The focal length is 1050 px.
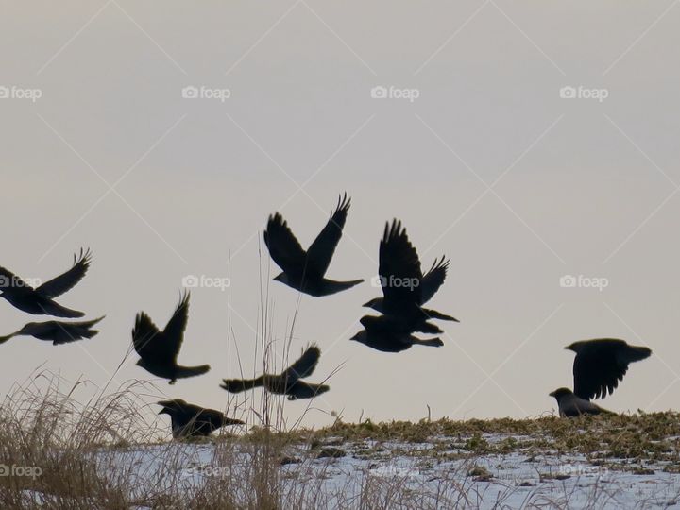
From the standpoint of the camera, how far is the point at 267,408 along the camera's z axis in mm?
6179

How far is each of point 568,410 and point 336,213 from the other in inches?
126

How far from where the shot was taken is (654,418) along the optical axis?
942 cm

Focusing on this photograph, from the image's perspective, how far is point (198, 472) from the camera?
664cm

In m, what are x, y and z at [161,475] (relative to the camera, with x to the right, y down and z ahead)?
(-1.05, 1.31, 6.28)

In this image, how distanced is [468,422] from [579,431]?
4.26ft

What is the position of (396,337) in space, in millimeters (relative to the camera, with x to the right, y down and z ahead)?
(558, 821, 10448)

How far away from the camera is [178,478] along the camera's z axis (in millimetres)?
6382

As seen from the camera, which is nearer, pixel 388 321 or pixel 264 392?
pixel 264 392

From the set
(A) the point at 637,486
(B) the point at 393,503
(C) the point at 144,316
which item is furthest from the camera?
(C) the point at 144,316

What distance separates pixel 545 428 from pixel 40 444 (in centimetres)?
455

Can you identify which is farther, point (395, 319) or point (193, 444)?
point (395, 319)

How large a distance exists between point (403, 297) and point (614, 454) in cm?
287

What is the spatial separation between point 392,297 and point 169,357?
7.16 feet

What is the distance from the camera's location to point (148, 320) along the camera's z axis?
32.5ft

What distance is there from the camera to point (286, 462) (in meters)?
7.07

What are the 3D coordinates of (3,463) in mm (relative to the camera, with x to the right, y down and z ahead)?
(-2089, 1293, 6616)

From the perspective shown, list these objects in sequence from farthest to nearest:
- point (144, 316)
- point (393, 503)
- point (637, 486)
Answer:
point (144, 316)
point (637, 486)
point (393, 503)

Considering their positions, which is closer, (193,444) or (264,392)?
(264,392)

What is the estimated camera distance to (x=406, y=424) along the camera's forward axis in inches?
392

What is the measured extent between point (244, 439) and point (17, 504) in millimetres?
1370

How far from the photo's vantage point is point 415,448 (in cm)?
836

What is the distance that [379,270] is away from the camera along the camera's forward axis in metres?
9.79
